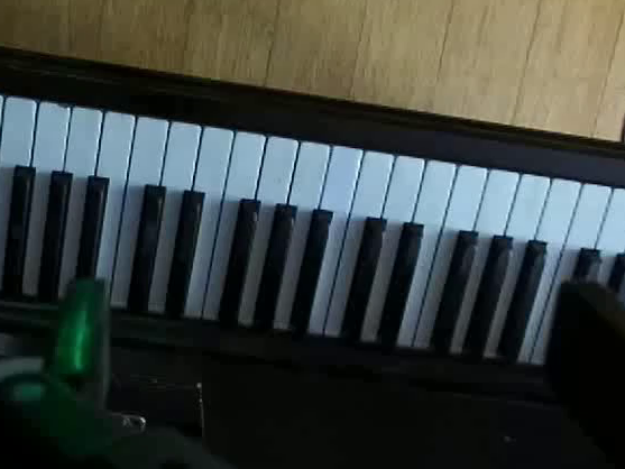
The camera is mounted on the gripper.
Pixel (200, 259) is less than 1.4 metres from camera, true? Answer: Yes
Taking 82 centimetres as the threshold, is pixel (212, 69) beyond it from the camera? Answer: Yes
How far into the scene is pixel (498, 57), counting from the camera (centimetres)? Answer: Maybe 144 centimetres.
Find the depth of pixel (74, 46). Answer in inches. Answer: The depth is 51 inches.
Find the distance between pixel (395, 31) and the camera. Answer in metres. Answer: Pixel (395, 31) sits about 1.40 metres away.
